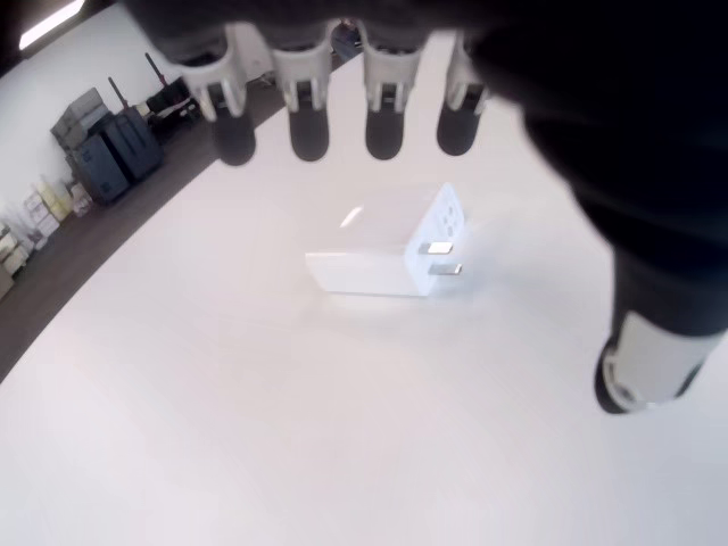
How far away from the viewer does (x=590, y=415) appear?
0.142m

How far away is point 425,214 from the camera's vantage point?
0.216 m

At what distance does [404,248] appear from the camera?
0.672ft

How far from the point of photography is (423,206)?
0.728ft

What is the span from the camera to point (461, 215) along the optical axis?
0.800ft

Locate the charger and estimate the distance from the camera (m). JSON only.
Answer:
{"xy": [393, 247], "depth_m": 0.208}

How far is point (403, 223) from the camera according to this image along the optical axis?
219 mm
